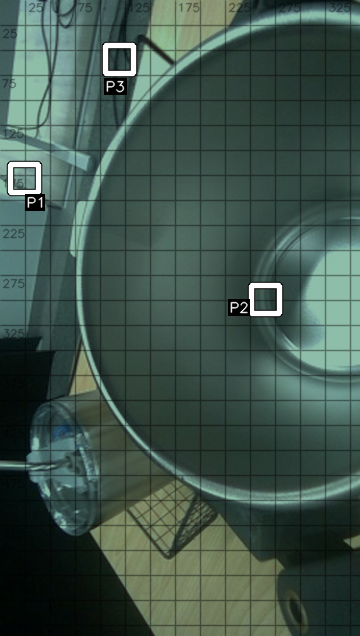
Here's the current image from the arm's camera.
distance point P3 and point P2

1684 mm

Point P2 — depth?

123 mm

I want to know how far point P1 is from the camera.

1928 mm

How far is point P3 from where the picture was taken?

1372 mm

